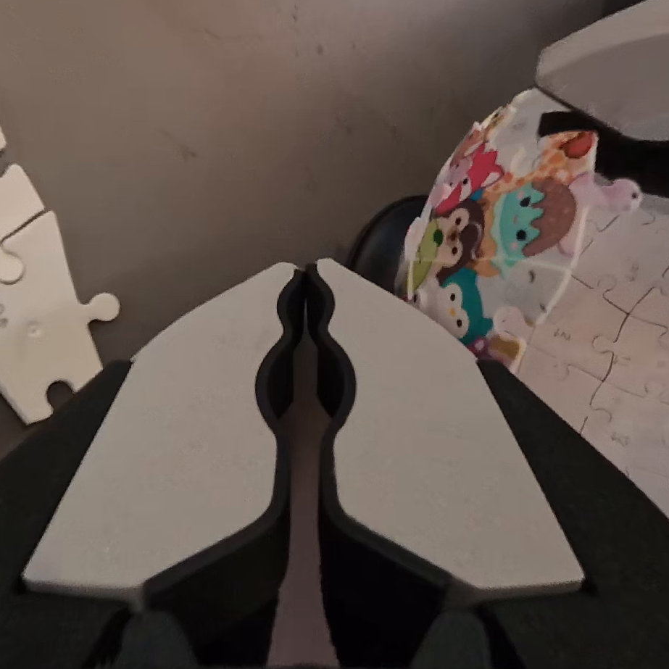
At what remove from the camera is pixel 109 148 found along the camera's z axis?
0.120 metres

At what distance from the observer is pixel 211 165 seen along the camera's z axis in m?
0.136

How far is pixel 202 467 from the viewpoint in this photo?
7.6 cm

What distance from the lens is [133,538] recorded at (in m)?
0.068

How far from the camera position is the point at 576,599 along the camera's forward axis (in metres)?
0.064

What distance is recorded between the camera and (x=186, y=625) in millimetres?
69

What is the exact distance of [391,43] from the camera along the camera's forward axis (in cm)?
18.2

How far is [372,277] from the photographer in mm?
167
